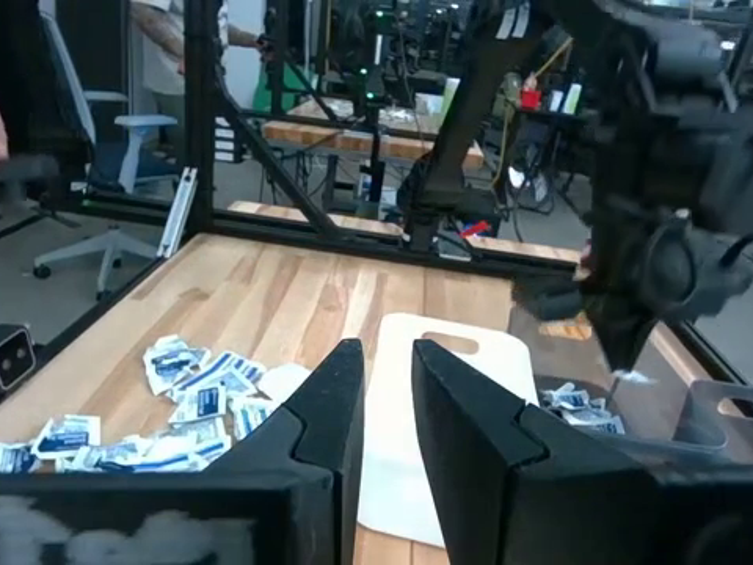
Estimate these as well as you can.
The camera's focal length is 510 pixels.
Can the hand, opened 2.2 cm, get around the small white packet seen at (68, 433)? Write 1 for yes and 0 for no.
0
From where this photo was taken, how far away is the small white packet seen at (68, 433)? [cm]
41.9
